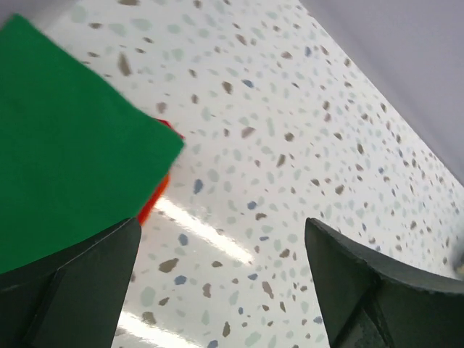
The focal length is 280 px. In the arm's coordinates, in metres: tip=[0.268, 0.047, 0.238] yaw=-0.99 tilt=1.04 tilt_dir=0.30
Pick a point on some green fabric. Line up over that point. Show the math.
Green fabric: at (84, 157)
Spot straight below the gripper: (147, 217)
Gap right in the picture ≈ -0.072 m
Gap up in the picture ≈ 0.058 m
Picture right, in the arm's axes = (cos(yaw), sin(yaw)) = (cos(-0.99), sin(-0.99)) = (0.549, -0.836)
Picture up, in the arm's axes = (-sin(yaw), cos(yaw)) = (0.836, 0.549)
Move = gap right * picture right + gap up * picture up = -0.072 * (0.549, -0.836) + 0.058 * (0.836, 0.549) = (0.009, 0.092) m
New position = tip + move = (0.268, 0.047) + (0.009, 0.092) = (0.277, 0.139) m
Length of the move = sqrt(0.009^2 + 0.092^2) = 0.092 m
Lined up before moving (within 0.02 m)? 0.092 >= 0.02, so no
